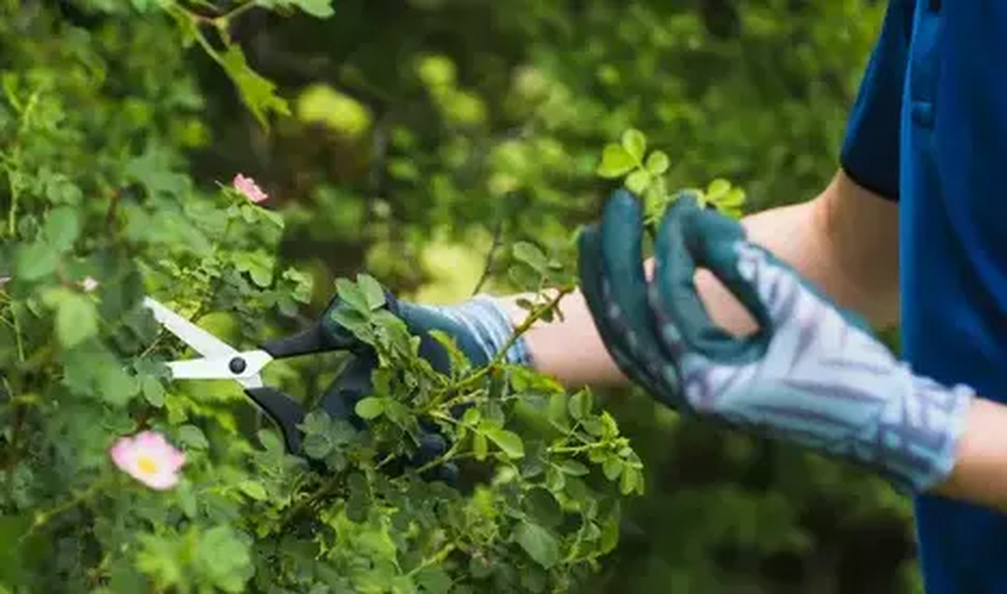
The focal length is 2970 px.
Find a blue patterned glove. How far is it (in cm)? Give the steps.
Location: (771, 364)
Edge pixels: (582, 239), (952, 459)
Size in pixels = sqrt((952 - 582)**2 + (459 - 239)**2) = 430 px
Actual size ~ 22.0 cm
Distance from the camera = focal length * actual size / size in pixels = 2970 * 22.0 / 430 = 152.0 cm
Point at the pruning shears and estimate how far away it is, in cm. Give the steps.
Location: (254, 364)
Edge pixels: (145, 306), (362, 397)
Size in pixels = sqrt((362 - 145)**2 + (397 - 306)**2) = 235 px
Actual size ~ 14.0 cm
Distance from the camera = focal length * actual size / size in pixels = 2970 * 14.0 / 235 = 176.9 cm
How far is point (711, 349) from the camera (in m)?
1.508
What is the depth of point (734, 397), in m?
1.503
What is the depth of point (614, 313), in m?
1.530
